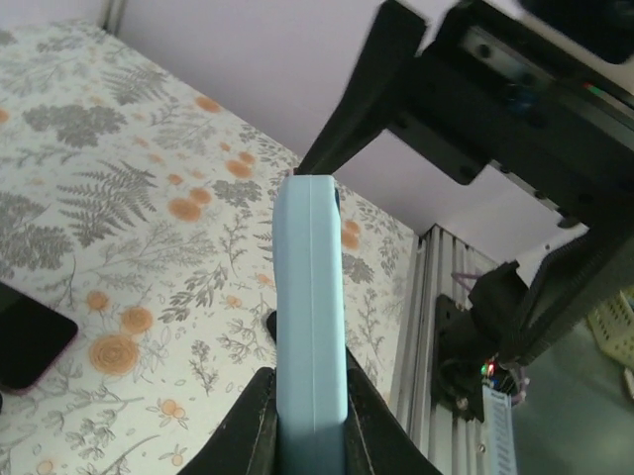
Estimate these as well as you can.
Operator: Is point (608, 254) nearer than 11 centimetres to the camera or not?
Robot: Nope
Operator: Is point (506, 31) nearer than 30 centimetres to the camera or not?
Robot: Yep
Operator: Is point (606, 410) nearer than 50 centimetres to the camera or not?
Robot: Nope
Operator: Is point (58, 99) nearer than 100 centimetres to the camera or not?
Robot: Yep
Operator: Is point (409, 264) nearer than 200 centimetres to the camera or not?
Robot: Yep
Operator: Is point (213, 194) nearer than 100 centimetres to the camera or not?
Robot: Yep
